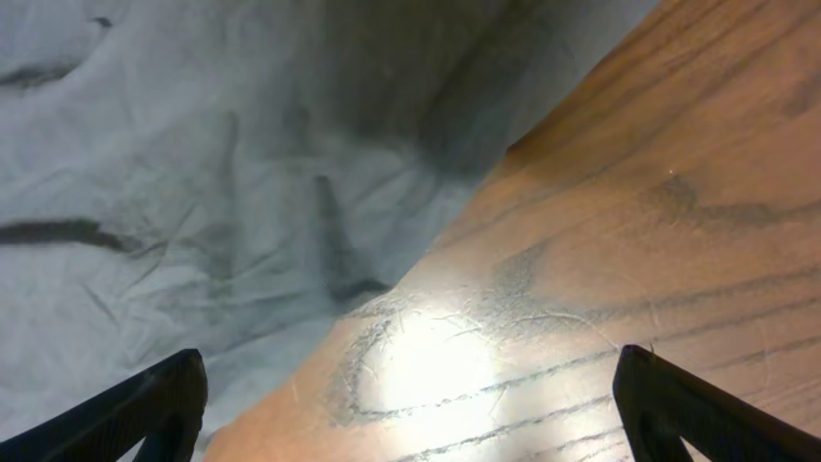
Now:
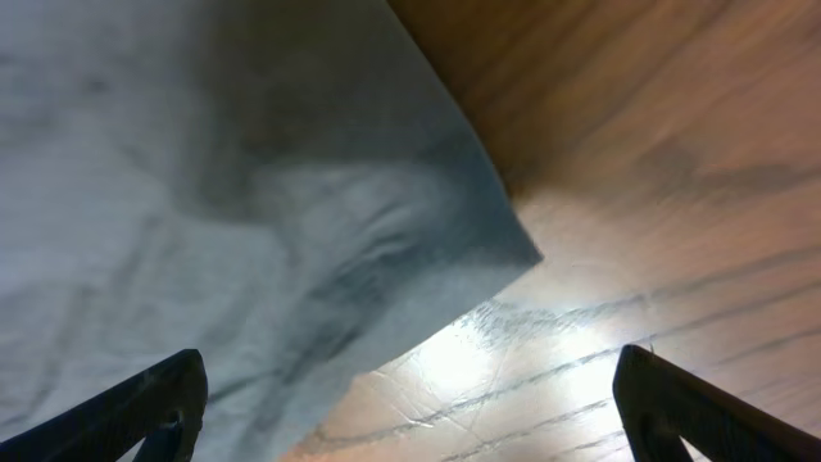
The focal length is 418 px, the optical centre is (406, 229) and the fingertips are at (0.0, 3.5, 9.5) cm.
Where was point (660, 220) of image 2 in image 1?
[666, 240]
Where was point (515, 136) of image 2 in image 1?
[555, 161]
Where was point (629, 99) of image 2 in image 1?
[646, 142]
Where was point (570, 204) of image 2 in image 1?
[594, 220]
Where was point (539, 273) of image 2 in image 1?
[565, 276]
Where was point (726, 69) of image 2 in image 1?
[722, 128]
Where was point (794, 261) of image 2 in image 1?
[772, 285]
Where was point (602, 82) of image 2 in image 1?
[625, 128]
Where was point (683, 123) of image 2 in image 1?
[688, 165]
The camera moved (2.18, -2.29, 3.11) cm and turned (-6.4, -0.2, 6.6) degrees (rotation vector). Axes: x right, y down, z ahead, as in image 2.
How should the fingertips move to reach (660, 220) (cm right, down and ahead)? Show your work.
Match in image 1: (666, 240)
Lens distortion: small
Without the rotation = (666, 240) rotated by (6.4, 0.2, -6.6) degrees = (667, 163)
Shift in y = 163 − 220 = -57 px
Pixels from centre = 163 − 229 = -66 px
Depth = (focal length × move down − pixels from centre × move ahead) / shift = (418 × (-2.29) − (-66) × 3.11) / (-57) = (-957.22 − (-205.26)) / (-57) = -751.96 / (-57) = 13.2 cm
Right of the camera = (x − centre x) × depth / focal length = (660 − 406) × 13.2 / 418 = 8.0 cm
Down from the camera = (y − centre y) × depth / focal length = (220 − 229) × 13.2 / 418 = -0.3 cm
Offset = (right, down, depth) − fingertips = (8.0, -0.3, 13.2) − (0.0, 3.5, 9.5) = (8.0, -3.8, 3.7) cm
Would the fingertips close on that exact spot? no
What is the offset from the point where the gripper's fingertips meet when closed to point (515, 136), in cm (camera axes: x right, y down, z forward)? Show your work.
Match in image 1: (555, 161)
Lens distortion: small
Without the rotation = (555, 161) rotated by (6.4, 0.2, -6.6) degrees = (549, 94)
Shift in y = 94 − 136 = -42 px
Pixels from centre = 94 − 229 = -135 px
Depth = (focal length × move down − pixels from centre × move ahead) / shift = (418 × (-2.29) − (-135) × 3.11) / (-42) = (-957.22 − (-419.85)) / (-42) = -537.37 / (-42) = 12.8 cm
Right of the camera = (x − centre x) × depth / focal length = (515 − 406) × 12.8 / 418 = 3.3 cm
Down from the camera = (y − centre y) × depth / focal length = (136 − 229) × 12.8 / 418 = -2.8 cm
Offset = (right, down, depth) − fingertips = (3.3, -2.8, 12.8) − (0.0, 3.5, 9.5) = (3.3, -6.3, 3.3) cm
Would the fingertips close on that exact spot? no
